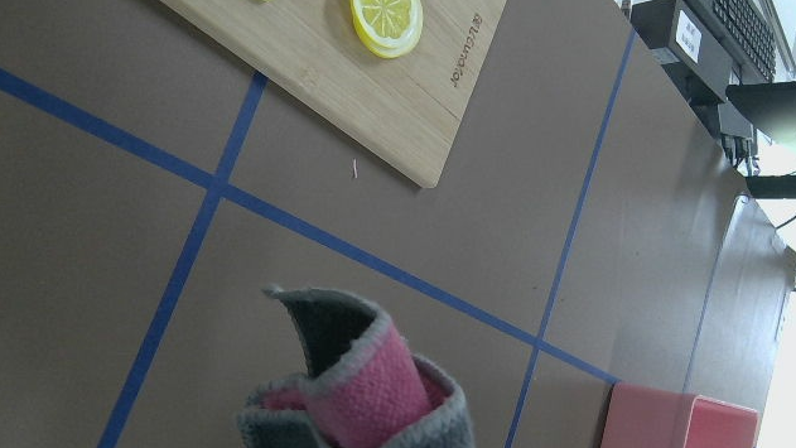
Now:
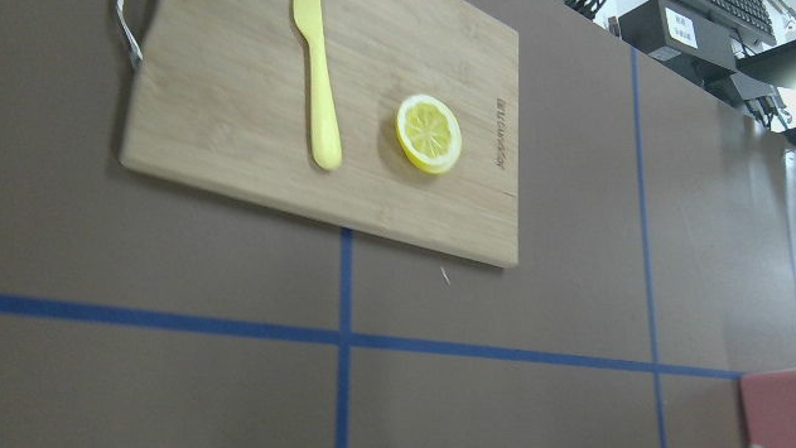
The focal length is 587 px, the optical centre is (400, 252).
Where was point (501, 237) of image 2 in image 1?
[428, 154]
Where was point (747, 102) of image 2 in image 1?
[723, 137]
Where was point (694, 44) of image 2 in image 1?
[695, 58]
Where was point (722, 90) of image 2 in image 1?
[705, 115]
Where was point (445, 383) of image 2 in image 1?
[316, 275]
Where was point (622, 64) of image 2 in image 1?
[618, 42]
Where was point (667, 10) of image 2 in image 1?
[682, 13]
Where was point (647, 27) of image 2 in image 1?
[657, 22]
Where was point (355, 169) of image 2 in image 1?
[290, 13]
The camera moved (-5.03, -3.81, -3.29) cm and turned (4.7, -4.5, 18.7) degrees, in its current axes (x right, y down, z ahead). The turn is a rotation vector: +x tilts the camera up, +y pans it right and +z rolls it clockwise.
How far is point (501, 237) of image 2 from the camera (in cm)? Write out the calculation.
Match in image 1: (428, 154)
Lens distortion: small
With the camera's turn undone = (428, 154) rotated by (-4.7, 4.5, -18.7) degrees = (448, 191)
Shift in x = 448 - 501 = -53 px
Pixels from centre = 448 - 400 = 48 px
Depth = (focal length × move right - pixels from centre × move ahead) / shift = (587 × (-5.03) - 48 × (-3.29)) / (-53) = (-2952.61 - (-157.92)) / (-53) = -2794.69 / (-53) = 52.7 cm
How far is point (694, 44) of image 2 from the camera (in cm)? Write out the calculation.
Match in image 1: (695, 58)
Lens distortion: small
With the camera's turn undone = (695, 58) rotated by (-4.7, 4.5, -18.7) degrees = (672, 11)
Shift in y = 11 - 44 = -33 px
Pixels from centre = 11 - 252 = -241 px
Depth = (focal length × move down - pixels from centre × move ahead) / shift = (587 × (-3.81) - (-241) × (-3.29)) / (-33) = (-2236.47 - 792.89) / (-33) = -3029.36 / (-33) = 91.8 cm
